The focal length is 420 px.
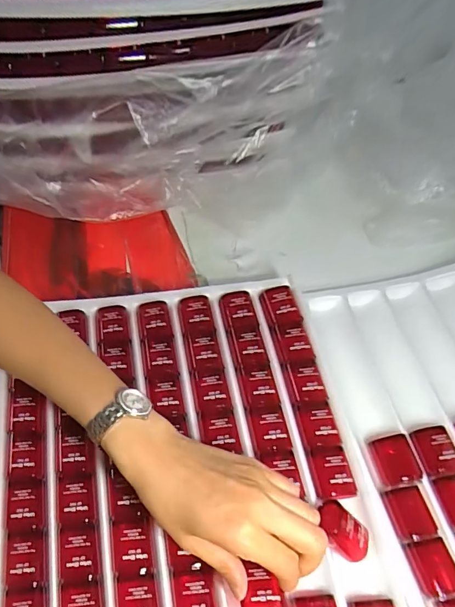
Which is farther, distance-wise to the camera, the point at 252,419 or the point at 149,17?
the point at 149,17

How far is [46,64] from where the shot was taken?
1.316 ft

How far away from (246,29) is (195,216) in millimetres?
172

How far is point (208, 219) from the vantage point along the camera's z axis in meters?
0.54

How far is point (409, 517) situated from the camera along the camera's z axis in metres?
0.35

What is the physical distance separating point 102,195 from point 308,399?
0.917ft

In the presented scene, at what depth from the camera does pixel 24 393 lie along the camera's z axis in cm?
32.4

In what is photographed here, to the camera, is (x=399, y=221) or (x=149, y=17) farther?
(x=399, y=221)

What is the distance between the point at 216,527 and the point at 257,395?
0.15 m

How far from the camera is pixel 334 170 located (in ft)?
1.79

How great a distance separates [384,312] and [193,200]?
0.24 m

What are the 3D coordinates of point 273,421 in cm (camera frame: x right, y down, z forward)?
(3.6, 10.3, 35.2)

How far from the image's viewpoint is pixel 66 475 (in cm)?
29.6

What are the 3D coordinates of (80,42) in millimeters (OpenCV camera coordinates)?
(-132, -213, 396)

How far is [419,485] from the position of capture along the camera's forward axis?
36.7cm

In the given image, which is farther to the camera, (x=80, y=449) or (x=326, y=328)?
(x=326, y=328)

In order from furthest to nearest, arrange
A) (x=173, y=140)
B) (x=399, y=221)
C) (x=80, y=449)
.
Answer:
1. (x=399, y=221)
2. (x=173, y=140)
3. (x=80, y=449)

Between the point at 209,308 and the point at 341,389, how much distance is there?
0.657 ft

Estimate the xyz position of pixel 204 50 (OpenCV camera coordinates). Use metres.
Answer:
(-0.030, -0.208, 0.428)

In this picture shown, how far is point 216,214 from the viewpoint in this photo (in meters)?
0.53

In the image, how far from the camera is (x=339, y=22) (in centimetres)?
46.2

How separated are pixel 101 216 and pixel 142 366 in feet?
0.50

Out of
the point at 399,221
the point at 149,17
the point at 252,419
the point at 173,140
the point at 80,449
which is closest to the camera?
the point at 80,449
